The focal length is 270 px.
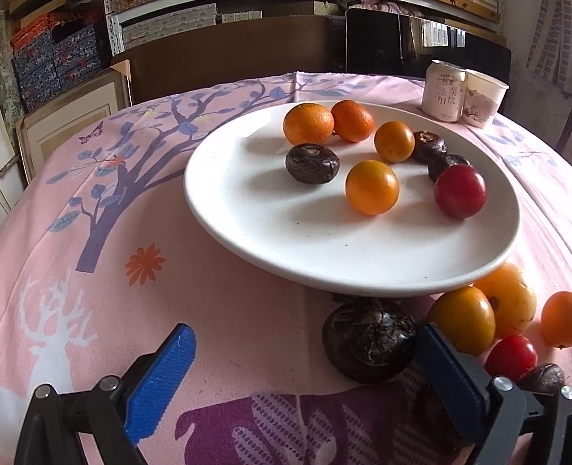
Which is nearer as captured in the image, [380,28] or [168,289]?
[168,289]

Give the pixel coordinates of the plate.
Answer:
(265, 243)

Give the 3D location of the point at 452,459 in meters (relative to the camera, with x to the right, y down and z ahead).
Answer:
(0.074, 0.103, 0.074)

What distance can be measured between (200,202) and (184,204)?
0.211 ft

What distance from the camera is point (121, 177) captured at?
258mm

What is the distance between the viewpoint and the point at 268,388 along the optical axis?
0.367ft

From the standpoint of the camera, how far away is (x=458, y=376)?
0.215 feet

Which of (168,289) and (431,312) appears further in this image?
(168,289)

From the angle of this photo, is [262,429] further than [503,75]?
No

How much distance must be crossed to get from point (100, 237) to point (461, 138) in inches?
13.62

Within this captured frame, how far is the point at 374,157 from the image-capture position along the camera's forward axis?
23.7cm

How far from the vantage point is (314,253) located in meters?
0.15

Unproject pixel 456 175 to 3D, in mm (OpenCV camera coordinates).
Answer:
(115, -41, 157)

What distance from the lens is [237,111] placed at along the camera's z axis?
1.181 feet

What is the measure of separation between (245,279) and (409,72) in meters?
2.60

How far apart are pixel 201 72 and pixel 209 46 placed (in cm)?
10.9

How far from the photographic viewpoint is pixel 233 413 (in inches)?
4.06

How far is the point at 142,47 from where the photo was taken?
30.79 inches
